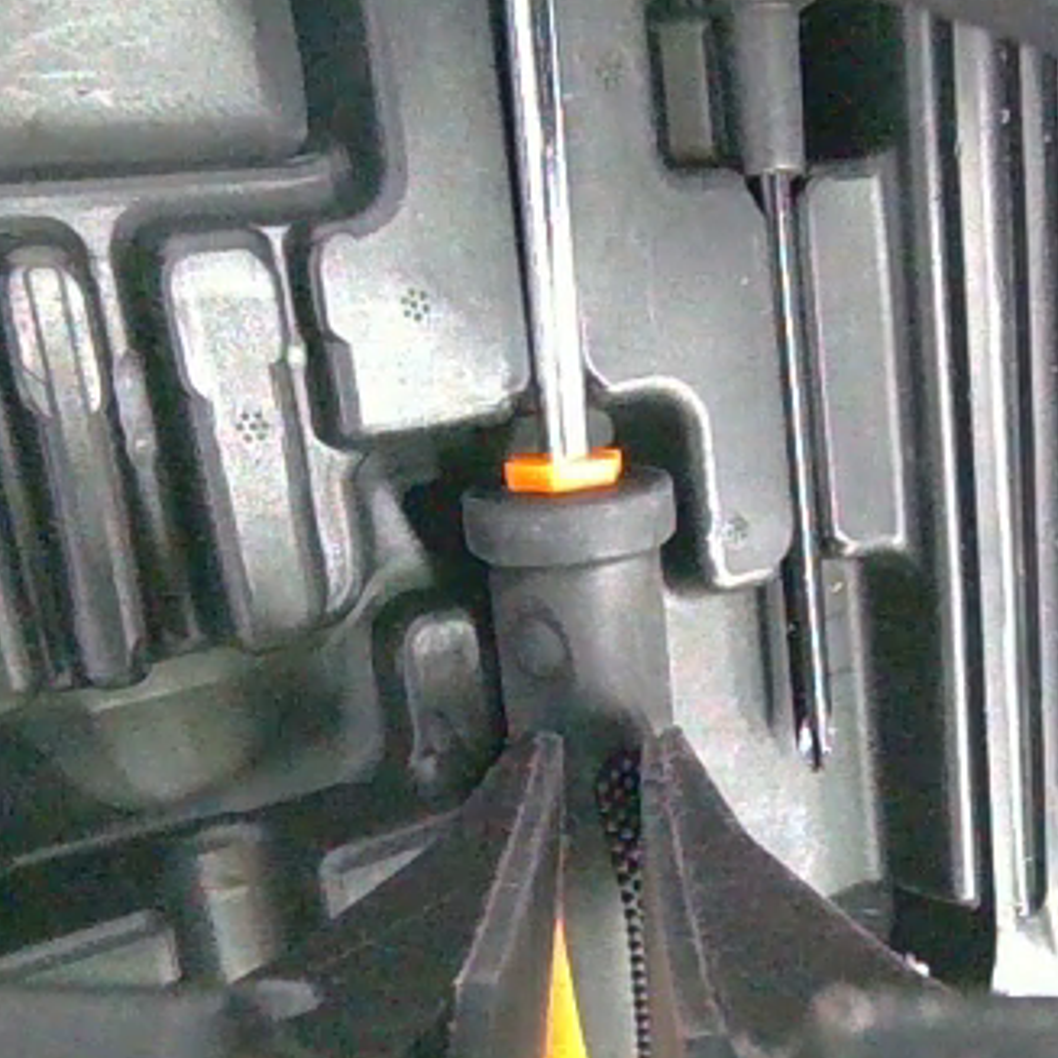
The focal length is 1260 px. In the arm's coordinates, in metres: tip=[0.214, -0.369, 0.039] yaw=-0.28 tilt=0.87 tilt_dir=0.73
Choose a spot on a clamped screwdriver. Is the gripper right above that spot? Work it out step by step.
Clamped screwdriver: pixel (571, 535)
Where the gripper would land: (594, 757)
Offset right in the picture ≈ -0.008 m
Offset up in the picture ≈ 0.028 m
Picture right, in the arm's axes = (cos(yaw), sin(yaw)) = (cos(-0.28), sin(-0.28)) = (0.961, -0.276)
Picture up, in the arm's axes = (-sin(yaw), cos(yaw)) = (0.276, 0.961)
Move = offset right × picture right + offset up × picture up = -0.008 × (0.961, -0.276) + 0.028 × (0.276, 0.961) = (0.000, 0.029) m
New position = tip + move = (0.214, -0.369) + (0.000, 0.029) = (0.214, -0.340) m
Distance to move = √(0.000² + 0.029²) = 0.029 m
Lined up (within 0.02 m)? 0.029 ≥ 0.02, so no
